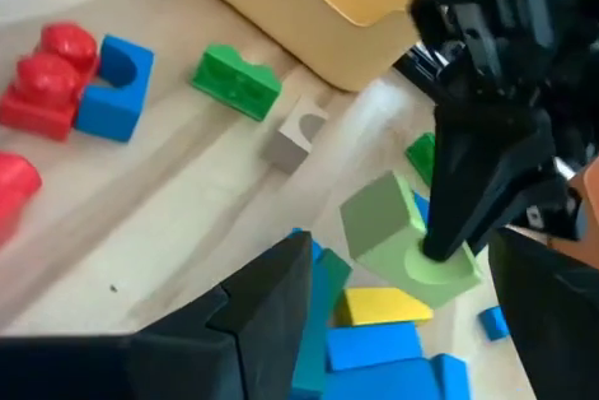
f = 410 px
If this photo were turned upside down, would the red block at pixel (38, 103) show up to the left or right of the pale yellow block at pixel (371, 306)?
Answer: right
If the photo were mistakenly rotated 180 degrees and then flipped left-to-right, which side of centre would the red block at pixel (38, 103) be on, left or right?
Answer: left
A shout from the camera bounces off each object. Which of the small pale green plastic block at pixel (383, 222) or the pale yellow block at pixel (371, 306) sends its echo back quicker?
Answer: the small pale green plastic block
In pixel coordinates where y counts downward from the top row, which of the red block at pixel (38, 103) or the pale yellow block at pixel (371, 306) has the smaller y value?
Answer: the red block
Does reaching the small pale green plastic block at pixel (383, 222) with the camera take a longer move than reaching the pale yellow block at pixel (371, 306)?
Answer: no
